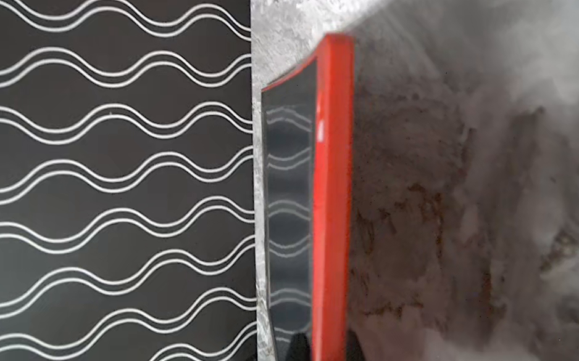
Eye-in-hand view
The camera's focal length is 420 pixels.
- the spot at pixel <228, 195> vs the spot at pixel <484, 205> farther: The spot at pixel <228, 195>
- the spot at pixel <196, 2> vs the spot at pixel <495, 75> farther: The spot at pixel <196, 2>
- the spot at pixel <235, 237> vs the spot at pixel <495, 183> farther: The spot at pixel <235, 237>
